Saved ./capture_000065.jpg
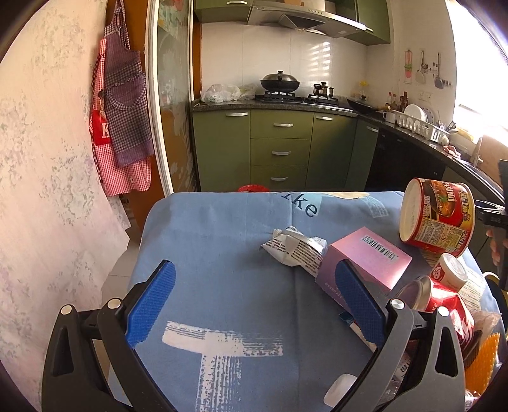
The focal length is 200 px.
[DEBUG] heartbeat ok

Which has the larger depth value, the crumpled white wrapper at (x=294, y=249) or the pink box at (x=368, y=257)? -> The crumpled white wrapper is deeper.
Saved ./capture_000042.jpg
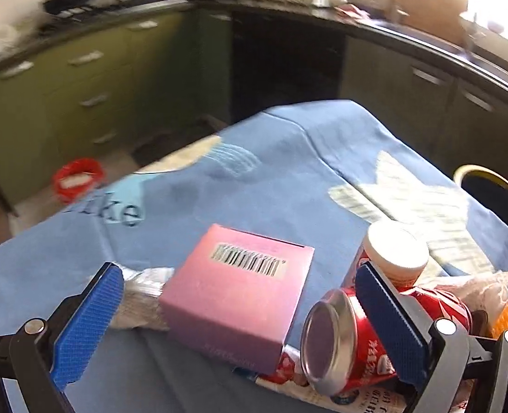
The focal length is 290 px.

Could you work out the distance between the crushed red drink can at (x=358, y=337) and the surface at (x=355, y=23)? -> 105 cm or so.
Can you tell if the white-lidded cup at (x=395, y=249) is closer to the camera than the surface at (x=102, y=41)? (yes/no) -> Yes.
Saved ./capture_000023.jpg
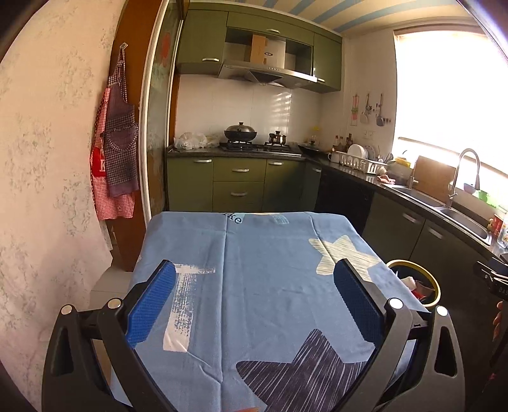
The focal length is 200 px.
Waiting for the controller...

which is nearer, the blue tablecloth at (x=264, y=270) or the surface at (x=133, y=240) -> Going with the blue tablecloth at (x=264, y=270).
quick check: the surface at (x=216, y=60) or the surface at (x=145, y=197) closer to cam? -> Looks like the surface at (x=145, y=197).
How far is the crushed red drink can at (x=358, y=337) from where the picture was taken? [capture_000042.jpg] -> About 12 cm.
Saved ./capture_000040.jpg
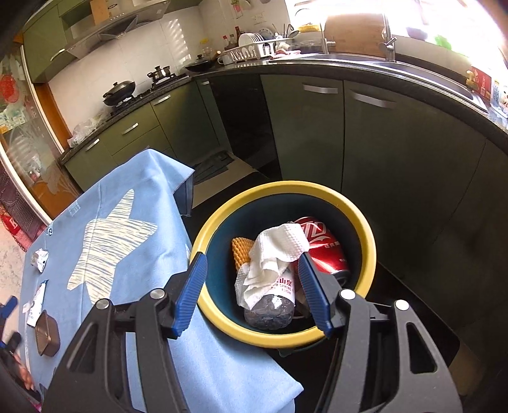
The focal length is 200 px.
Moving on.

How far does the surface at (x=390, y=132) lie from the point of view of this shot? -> Around 37 cm.
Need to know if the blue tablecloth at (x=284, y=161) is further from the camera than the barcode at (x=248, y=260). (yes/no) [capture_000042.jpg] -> Yes.
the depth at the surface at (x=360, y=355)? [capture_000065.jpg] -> Estimated at 13 cm.
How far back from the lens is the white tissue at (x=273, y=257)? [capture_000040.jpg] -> Close to 25 cm.
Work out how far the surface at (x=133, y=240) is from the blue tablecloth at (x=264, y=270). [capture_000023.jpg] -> Looks like 105 cm.
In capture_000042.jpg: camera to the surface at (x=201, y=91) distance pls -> That's 158 cm.
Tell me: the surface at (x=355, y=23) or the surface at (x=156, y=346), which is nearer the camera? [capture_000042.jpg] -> The surface at (x=156, y=346) is closest.
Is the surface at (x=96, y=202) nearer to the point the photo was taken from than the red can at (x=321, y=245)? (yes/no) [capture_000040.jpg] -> No.
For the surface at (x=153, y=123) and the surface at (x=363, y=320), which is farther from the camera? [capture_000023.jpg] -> The more distant is the surface at (x=153, y=123).
